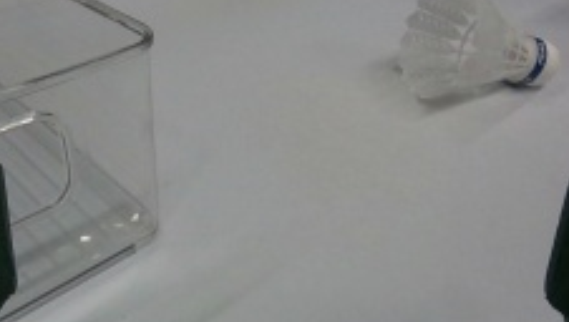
How much farther the white shuttlecock at 467,38 is than point 44,250 from the camera: 4.6 inches.
From the viewpoint of this photo, point 404,71 is 12.4 inches away.
In this photo, of point 227,1 and point 33,111, the one closer to the camera is point 33,111.
Looking at point 356,111 and point 227,298, the camera sits closer to point 227,298.
The distance between the camera and point 346,177 comes out to 9.4 inches.
Between the white shuttlecock at 467,38 and point 346,177, the distance is 4.0 inches.
